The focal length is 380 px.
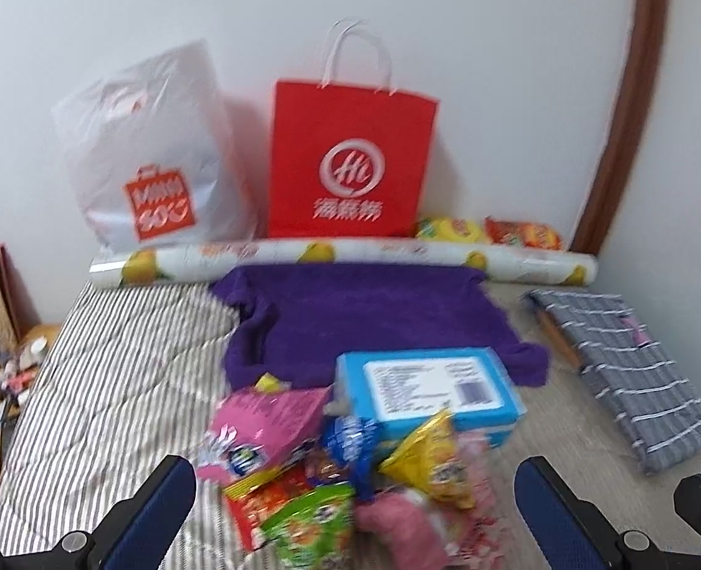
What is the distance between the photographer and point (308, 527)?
0.692 feet

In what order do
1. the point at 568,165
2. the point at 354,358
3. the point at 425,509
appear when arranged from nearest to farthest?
1. the point at 425,509
2. the point at 354,358
3. the point at 568,165

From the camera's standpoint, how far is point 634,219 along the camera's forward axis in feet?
2.160

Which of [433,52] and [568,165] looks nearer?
[433,52]

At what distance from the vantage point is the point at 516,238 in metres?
0.698

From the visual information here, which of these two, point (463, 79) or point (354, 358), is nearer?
point (354, 358)

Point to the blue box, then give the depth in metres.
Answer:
[425, 400], 0.303 metres

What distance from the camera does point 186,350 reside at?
0.405 metres

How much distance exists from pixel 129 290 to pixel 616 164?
0.953m

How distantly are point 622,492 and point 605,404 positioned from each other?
0.128 meters

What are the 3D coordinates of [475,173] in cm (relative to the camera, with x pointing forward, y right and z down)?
(69.2, 23.6, -22.1)

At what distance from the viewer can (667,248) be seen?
0.572m

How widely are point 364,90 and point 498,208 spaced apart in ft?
1.333

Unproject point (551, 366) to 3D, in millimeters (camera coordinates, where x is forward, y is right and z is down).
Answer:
(456, 270, 101)

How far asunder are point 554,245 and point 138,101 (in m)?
0.755

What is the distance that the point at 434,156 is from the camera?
26.04 inches

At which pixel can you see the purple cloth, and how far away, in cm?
[363, 316], 48.7 cm

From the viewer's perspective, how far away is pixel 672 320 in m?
0.557

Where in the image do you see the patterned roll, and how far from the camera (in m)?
[362, 251], 0.541 m

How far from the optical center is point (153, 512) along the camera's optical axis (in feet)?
0.236
